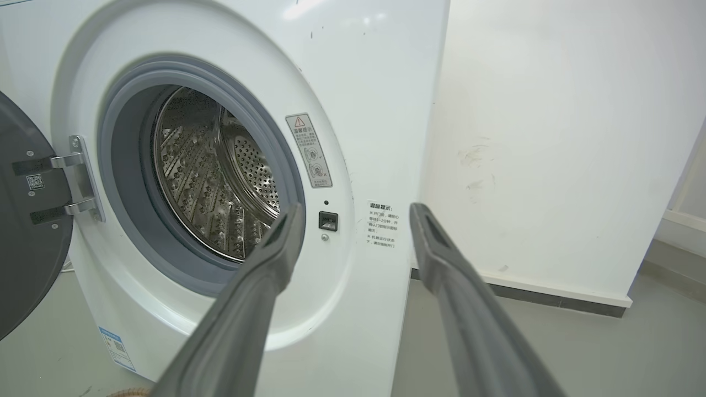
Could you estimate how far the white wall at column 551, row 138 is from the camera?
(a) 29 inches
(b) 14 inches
a
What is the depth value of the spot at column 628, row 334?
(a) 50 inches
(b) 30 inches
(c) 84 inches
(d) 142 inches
b
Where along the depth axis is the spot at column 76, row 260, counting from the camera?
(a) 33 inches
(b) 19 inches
b
